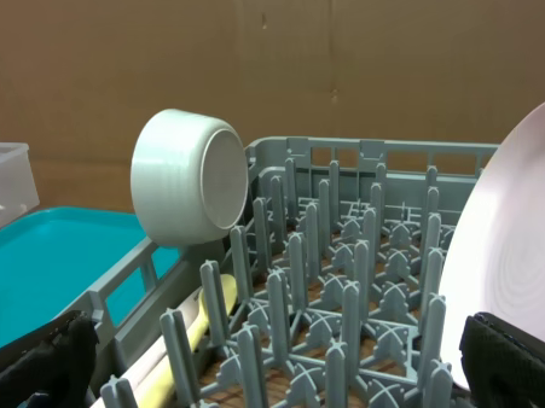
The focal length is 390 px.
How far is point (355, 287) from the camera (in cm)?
25.1
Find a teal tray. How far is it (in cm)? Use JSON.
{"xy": [9, 283], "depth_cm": 43.2}
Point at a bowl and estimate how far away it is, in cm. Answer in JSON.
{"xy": [189, 161], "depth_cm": 28.1}
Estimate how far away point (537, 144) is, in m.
0.274
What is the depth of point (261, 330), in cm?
33.1
